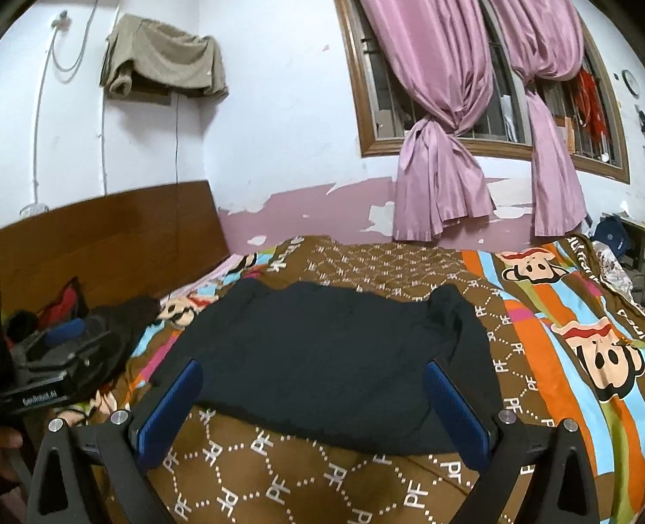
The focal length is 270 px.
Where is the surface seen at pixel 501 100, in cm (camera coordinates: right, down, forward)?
(96.2, -89.0, 97.9)

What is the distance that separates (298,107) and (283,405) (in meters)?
1.35

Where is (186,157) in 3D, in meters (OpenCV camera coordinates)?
(-0.760, -0.610, 1.278)

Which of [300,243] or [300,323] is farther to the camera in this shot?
[300,243]

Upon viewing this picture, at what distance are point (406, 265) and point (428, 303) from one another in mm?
550

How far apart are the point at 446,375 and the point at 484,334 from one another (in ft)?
0.95

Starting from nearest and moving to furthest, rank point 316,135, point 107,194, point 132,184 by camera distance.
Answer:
point 107,194 → point 132,184 → point 316,135

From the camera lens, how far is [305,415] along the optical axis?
277 millimetres

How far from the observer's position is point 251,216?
147.5 centimetres

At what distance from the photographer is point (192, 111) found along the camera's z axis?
50.39 inches

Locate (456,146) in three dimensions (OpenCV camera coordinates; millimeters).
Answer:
(624, -551, 1039)

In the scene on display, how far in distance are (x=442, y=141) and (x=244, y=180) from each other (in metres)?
1.06

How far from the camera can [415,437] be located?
0.790 feet

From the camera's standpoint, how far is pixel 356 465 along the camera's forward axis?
0.26 meters

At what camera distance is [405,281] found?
0.77 m

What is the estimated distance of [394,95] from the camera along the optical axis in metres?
1.12

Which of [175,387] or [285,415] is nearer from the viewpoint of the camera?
[175,387]

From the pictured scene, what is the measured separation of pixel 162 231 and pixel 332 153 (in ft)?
2.92

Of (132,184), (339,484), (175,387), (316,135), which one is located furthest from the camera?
(316,135)

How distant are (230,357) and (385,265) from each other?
2.560 feet

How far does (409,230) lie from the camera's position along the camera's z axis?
1199mm

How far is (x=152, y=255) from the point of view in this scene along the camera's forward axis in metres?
0.98

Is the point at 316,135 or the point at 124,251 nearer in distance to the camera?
the point at 124,251
